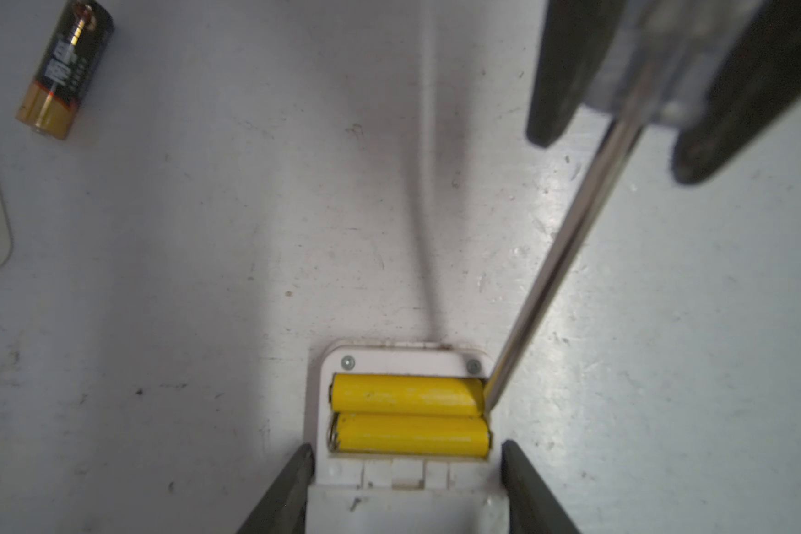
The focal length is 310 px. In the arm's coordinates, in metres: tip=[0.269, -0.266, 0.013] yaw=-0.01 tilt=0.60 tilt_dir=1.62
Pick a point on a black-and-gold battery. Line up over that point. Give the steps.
Black-and-gold battery: at (47, 111)
Going straight down, the gripper lands at: (390, 460)
Gap right in the image ≈ -0.120 m
Gap up in the image ≈ 0.108 m
Image right, in the arm's axes = (cos(yaw), sin(yaw)) = (cos(-0.01), sin(-0.01)) = (1.000, -0.010)
Image up, in the arm's axes = (-sin(yaw), cos(yaw)) = (0.010, 1.000)
Move = gap right · image right + gap up · image up = -0.120 · (1.000, -0.010) + 0.108 · (0.010, 1.000) = (-0.119, 0.109) m
Goal = tip + move = (0.269, -0.266) + (-0.119, 0.109) = (0.150, -0.157) m
Distance to move = √((-0.119)² + 0.109²) = 0.161 m
Already lined up (within 0.02 m)? 0.161 ≥ 0.02, so no
